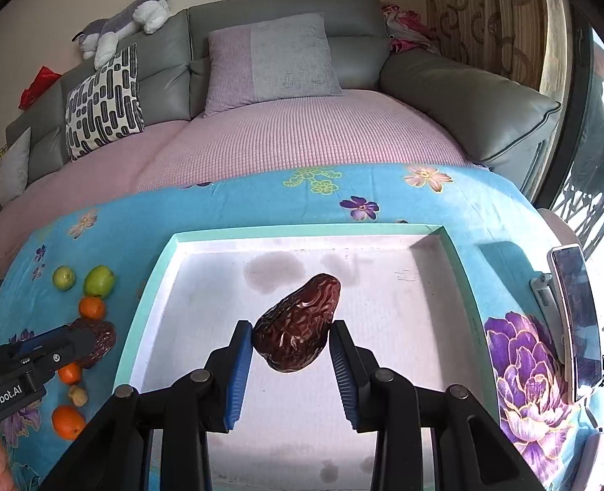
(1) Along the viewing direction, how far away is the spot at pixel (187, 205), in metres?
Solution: 0.34
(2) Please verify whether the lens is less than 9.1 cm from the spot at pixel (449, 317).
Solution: no
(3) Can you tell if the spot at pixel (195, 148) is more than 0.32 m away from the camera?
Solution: yes
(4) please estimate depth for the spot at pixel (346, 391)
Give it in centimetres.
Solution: 8
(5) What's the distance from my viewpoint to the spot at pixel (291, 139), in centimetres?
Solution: 45
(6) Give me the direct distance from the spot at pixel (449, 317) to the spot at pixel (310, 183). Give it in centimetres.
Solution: 24
